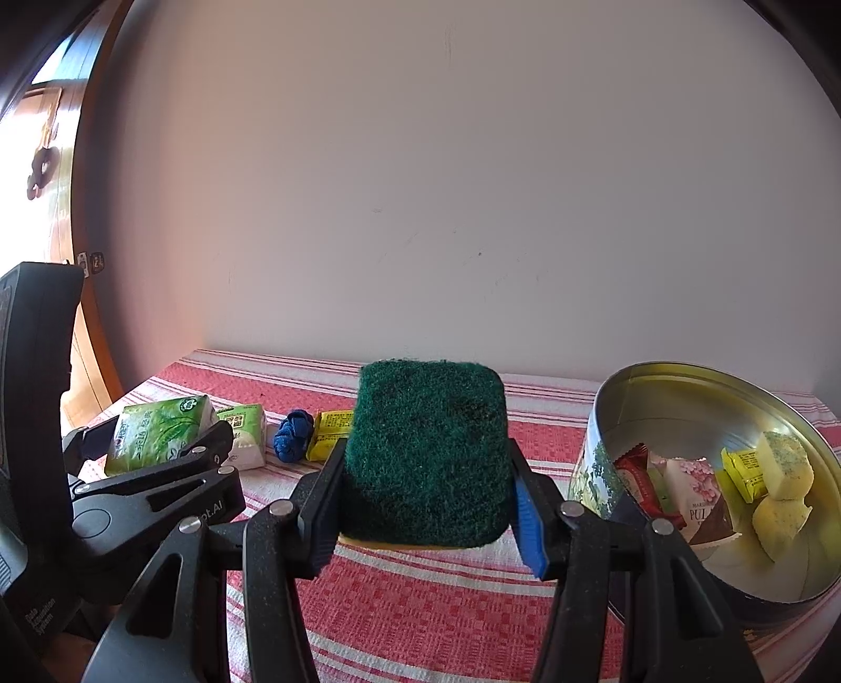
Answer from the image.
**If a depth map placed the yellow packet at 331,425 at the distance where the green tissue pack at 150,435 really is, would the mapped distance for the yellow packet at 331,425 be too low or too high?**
too low

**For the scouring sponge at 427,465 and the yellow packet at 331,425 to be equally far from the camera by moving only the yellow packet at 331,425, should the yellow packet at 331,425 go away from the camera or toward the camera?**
toward the camera

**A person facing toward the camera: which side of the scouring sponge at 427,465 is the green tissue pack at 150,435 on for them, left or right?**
right

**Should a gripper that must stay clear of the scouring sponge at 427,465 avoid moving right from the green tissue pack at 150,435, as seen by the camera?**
yes

